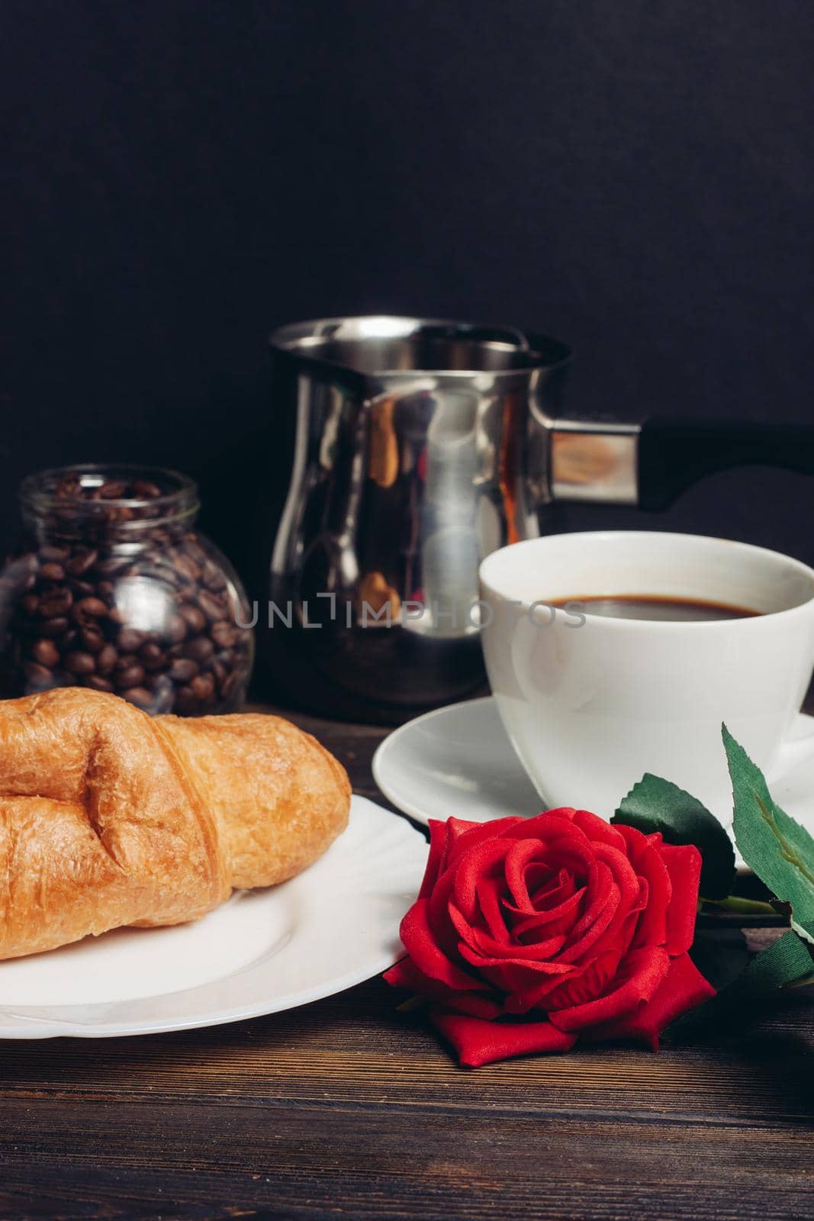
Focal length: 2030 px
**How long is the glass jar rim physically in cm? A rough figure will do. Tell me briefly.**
6 cm, roughly.

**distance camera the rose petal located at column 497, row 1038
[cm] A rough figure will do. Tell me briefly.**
Roughly 48 cm from the viewpoint.

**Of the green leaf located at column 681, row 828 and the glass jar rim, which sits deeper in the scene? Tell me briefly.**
The glass jar rim is farther.

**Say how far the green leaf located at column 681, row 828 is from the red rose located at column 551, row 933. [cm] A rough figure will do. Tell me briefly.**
Roughly 5 cm in a straight line.

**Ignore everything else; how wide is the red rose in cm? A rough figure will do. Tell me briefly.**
Probably around 7 cm.

